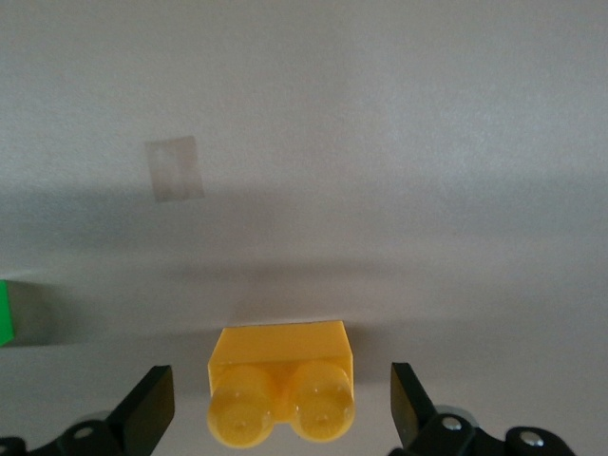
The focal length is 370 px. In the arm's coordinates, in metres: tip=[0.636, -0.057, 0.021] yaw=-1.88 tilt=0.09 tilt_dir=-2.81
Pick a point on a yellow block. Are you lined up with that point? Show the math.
Yellow block: pixel (282, 381)
Where the gripper would land: (283, 371)
Gap right in the image ≈ -0.001 m
Gap up in the image ≈ -0.003 m
Image right, in the arm's axes = (cos(yaw), sin(yaw)) = (cos(-1.88), sin(-1.88)) = (-0.304, -0.953)
Image up, in the arm's axes = (-sin(yaw), cos(yaw)) = (0.953, -0.304)
Move = gap right × image right + gap up × image up = -0.001 × (-0.304, -0.953) + (-0.003) × (0.953, -0.304) = (-0.003, 0.002) m
Goal = tip + move = (0.636, -0.057) + (-0.003, 0.002) = (0.633, -0.055) m
Distance to move = √((-0.003)² + 0.002²) = 0.004 m
Lined up (within 0.02 m)? 0.004 < 0.02, so yes
